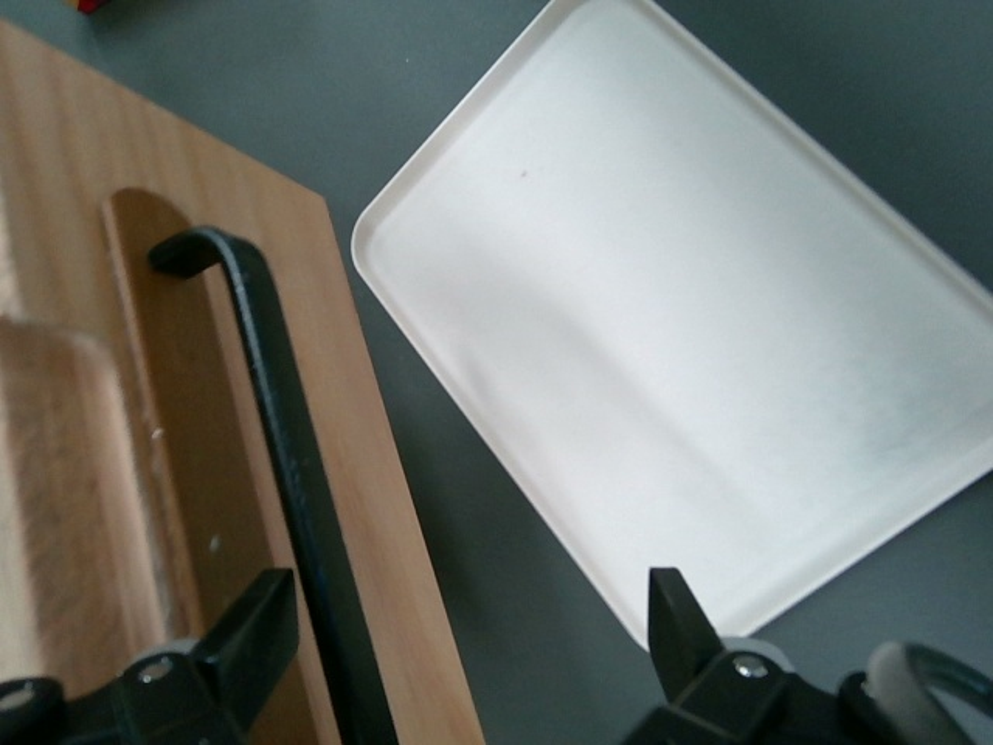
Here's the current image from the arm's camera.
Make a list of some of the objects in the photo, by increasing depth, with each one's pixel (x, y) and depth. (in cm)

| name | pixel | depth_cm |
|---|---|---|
| wooden board with handle | [72, 138] | 16.9 |
| white plastic tray | [695, 343] | 36.6 |

